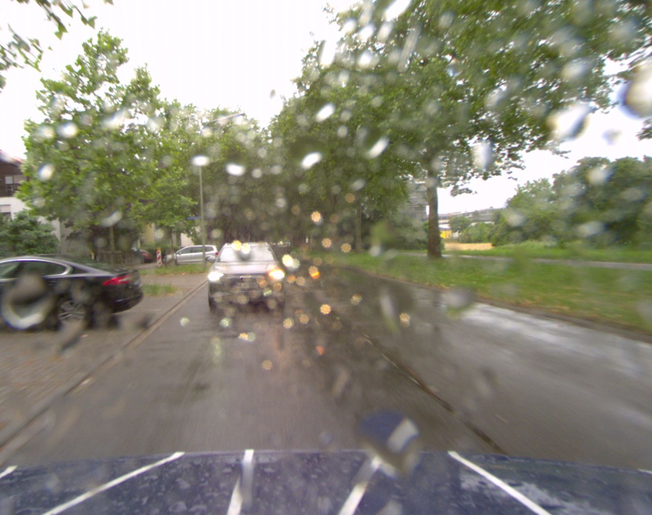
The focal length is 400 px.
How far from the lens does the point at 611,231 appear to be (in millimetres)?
34261

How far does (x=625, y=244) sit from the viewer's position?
3414cm

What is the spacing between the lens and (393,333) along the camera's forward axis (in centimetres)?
754

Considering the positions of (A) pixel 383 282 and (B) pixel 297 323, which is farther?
(A) pixel 383 282

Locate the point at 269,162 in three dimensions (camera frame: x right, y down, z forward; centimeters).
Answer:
(-655, -1026, 4212)

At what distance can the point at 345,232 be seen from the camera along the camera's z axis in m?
74.3

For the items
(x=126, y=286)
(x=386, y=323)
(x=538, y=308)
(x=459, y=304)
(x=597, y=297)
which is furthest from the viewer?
(x=459, y=304)

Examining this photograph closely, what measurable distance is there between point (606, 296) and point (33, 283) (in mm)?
12289

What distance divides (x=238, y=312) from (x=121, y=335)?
2.55 meters

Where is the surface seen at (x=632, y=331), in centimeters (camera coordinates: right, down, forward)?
(457, 113, 721)

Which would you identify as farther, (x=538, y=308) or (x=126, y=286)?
(x=538, y=308)

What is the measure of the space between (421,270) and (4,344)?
52.1 ft

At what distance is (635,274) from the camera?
44.3ft

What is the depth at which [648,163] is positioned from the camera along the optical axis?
3322 cm

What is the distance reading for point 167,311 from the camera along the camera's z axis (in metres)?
9.63

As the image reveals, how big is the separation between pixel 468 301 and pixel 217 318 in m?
6.62

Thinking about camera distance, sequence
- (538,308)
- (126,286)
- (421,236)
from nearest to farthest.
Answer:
(126,286) → (538,308) → (421,236)

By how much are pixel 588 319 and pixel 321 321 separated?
15.6 ft

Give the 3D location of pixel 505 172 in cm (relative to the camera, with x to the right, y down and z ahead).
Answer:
(684, -342, 1750)

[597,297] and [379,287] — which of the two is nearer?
[597,297]

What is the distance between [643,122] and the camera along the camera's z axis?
1330 cm

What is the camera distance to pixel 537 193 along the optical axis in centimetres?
8729

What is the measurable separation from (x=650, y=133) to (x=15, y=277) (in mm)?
15955
